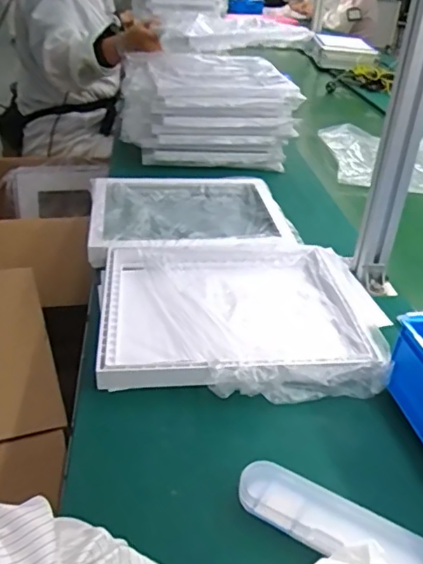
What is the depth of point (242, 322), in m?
0.706
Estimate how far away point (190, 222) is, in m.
0.946
